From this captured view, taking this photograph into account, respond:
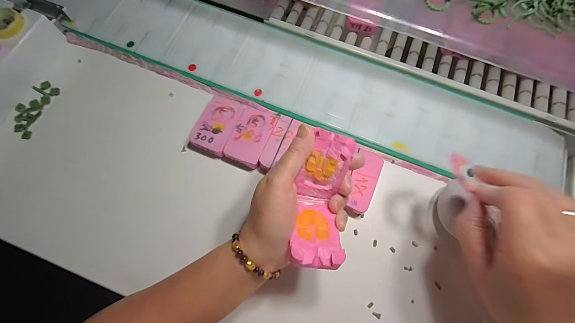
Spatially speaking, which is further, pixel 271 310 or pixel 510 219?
pixel 271 310

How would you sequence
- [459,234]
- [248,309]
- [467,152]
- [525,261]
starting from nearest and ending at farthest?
1. [525,261]
2. [459,234]
3. [248,309]
4. [467,152]

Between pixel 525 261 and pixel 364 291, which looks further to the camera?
pixel 364 291

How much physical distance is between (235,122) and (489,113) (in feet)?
1.084

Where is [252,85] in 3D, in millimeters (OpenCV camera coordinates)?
(-47, -101, 354)

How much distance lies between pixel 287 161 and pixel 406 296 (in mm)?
207

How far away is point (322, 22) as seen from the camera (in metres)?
0.400

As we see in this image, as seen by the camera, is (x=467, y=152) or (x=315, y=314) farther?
(x=467, y=152)

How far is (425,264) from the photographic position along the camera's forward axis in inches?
11.94

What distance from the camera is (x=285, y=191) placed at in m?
0.224

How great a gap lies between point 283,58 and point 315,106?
0.083 m

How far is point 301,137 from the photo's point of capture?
0.771 ft

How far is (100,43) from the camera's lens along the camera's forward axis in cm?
37.2

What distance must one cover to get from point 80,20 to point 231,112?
0.863 feet

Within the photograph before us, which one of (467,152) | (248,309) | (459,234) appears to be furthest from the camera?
(467,152)

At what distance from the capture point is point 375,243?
0.307m

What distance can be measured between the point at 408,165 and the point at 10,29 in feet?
1.701

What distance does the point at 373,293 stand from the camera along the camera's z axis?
291 millimetres

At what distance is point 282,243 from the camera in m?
0.222

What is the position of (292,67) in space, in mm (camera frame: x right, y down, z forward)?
(7, -128, 363)

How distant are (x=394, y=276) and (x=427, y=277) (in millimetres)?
38

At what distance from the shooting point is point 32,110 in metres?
0.342

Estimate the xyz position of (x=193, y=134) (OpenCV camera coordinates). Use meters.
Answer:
(-0.114, -0.032, 0.321)
